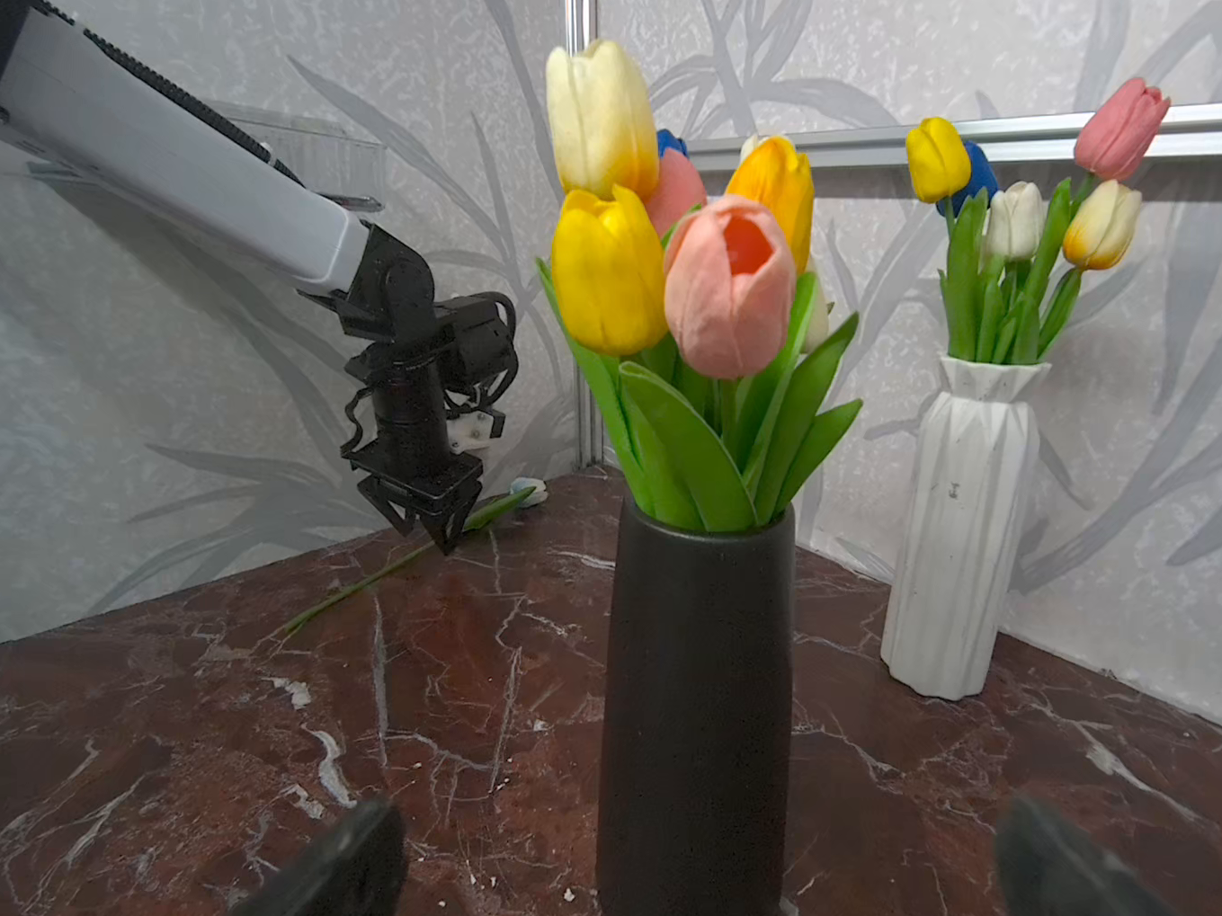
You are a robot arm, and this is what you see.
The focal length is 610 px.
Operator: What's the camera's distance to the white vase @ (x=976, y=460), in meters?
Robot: 0.409 m
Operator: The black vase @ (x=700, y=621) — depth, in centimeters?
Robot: 22.9 cm
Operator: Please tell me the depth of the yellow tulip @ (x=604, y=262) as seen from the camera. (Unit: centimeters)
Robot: 16.9 cm
